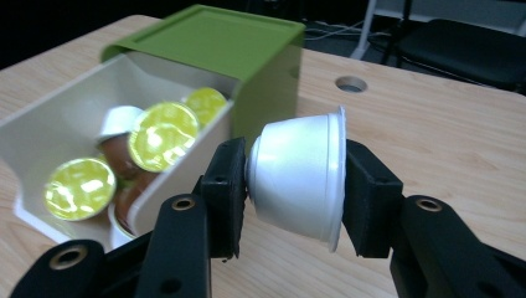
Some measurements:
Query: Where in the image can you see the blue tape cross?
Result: not in the image
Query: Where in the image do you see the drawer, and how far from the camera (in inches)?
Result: (46, 130), 8 inches
